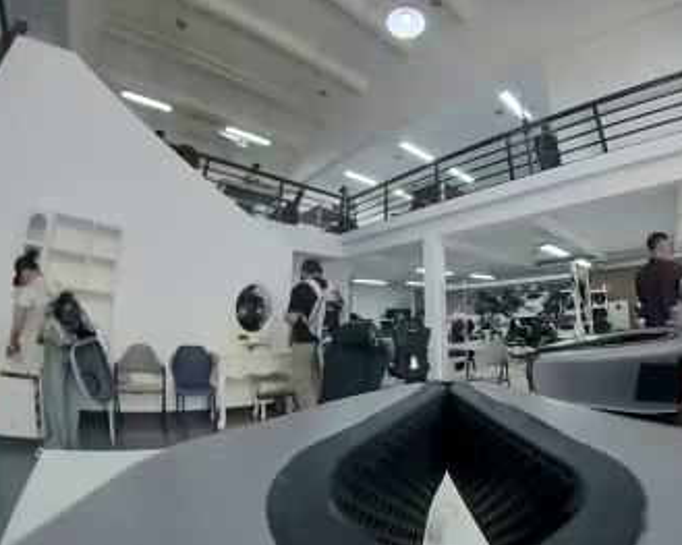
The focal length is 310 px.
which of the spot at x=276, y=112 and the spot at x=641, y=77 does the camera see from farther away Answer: the spot at x=276, y=112
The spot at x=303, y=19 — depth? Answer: about 3.72 metres
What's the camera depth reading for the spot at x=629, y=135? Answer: about 2.19 metres
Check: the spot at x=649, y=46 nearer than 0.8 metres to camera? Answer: nope
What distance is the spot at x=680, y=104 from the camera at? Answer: about 1.68 metres
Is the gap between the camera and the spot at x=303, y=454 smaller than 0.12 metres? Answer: yep
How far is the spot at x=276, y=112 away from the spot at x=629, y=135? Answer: about 5.63 metres
